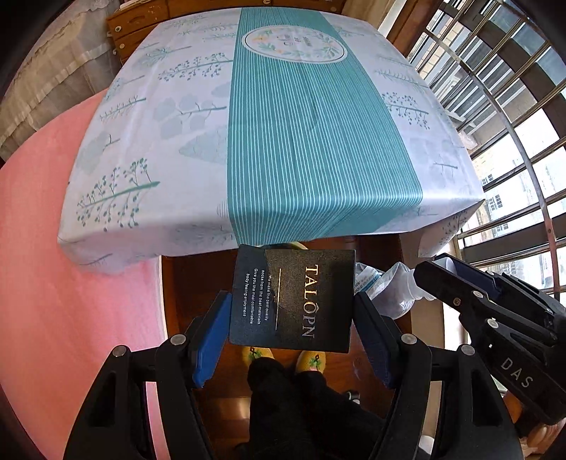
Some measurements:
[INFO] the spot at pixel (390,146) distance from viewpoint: 233 millimeters
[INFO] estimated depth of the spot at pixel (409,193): 224 millimeters
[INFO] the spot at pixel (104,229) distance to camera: 171 millimeters
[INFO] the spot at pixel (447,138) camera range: 264 millimeters
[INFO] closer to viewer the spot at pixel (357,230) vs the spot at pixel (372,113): the spot at pixel (372,113)
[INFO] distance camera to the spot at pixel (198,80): 219 millimeters
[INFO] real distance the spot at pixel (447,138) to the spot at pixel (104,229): 506 millimeters
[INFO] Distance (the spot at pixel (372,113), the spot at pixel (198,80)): 247 millimeters
